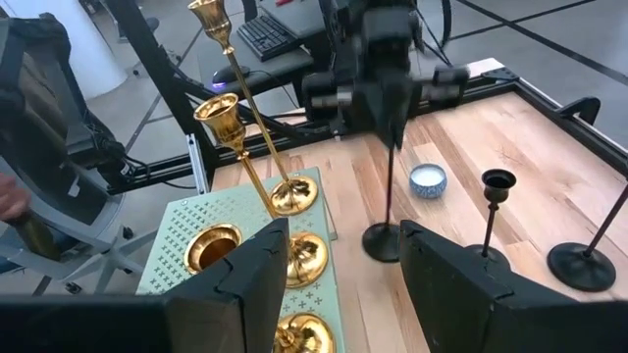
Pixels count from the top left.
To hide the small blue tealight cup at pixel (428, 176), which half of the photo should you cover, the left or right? Right
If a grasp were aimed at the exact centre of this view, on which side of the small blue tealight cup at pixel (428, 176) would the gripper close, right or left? Left
